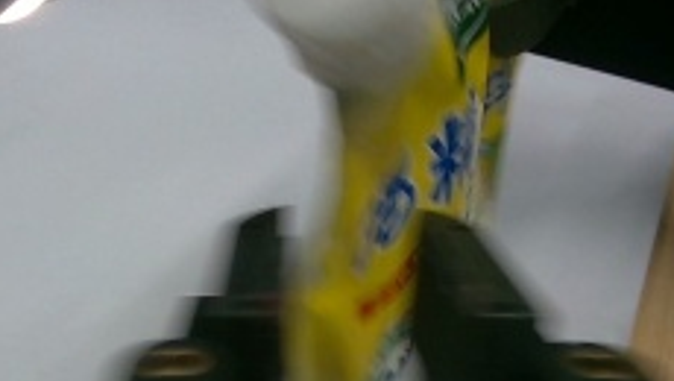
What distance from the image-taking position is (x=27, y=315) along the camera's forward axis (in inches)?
10.66

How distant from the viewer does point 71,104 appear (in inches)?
16.28

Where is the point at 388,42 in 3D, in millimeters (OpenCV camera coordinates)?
(6, -19, 85)

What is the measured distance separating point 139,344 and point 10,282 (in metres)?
0.07

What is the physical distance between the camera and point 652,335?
1.082 ft

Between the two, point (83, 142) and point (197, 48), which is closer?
point (83, 142)

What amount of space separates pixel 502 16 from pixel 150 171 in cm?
24.9

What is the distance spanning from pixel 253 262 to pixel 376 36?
35mm

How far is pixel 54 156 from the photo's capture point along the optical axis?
1.203ft

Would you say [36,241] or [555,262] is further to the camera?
[555,262]

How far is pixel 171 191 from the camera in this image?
0.35 m

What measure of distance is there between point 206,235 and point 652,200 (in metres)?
0.26

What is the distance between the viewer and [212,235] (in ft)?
1.07

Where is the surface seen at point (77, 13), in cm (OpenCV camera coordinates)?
(-21.6, -14.7, 52.6)

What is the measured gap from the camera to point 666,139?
17.82 inches

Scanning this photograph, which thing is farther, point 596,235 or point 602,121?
point 602,121

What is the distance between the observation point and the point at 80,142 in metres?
0.38
